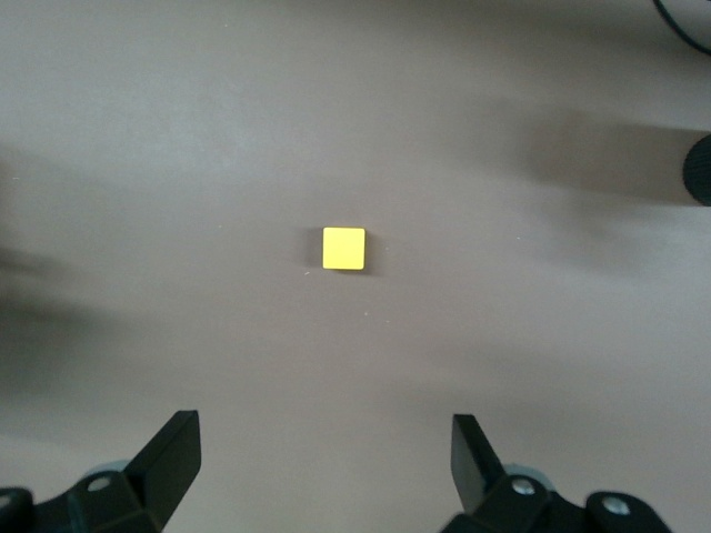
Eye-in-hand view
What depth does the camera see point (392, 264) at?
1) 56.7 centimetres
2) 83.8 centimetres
1)
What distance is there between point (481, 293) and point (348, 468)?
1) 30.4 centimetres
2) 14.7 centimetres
1)
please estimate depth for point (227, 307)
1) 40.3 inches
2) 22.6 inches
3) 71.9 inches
2)
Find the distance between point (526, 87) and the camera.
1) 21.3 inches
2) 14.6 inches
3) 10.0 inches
1)
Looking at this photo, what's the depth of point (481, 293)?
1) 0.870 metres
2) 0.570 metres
2)
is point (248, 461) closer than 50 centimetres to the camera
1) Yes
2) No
2)
